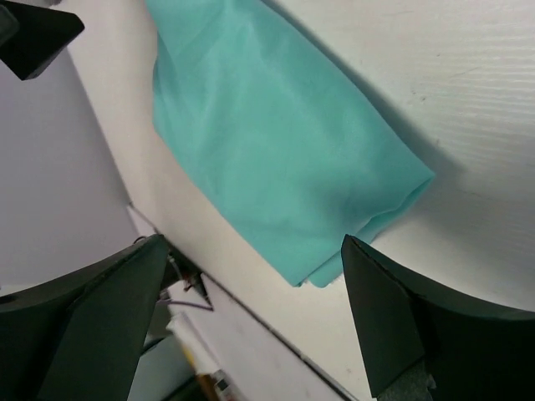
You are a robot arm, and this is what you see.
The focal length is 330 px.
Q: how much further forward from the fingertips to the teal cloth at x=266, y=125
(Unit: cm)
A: 10 cm ahead.
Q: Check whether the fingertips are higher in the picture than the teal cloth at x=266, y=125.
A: No.
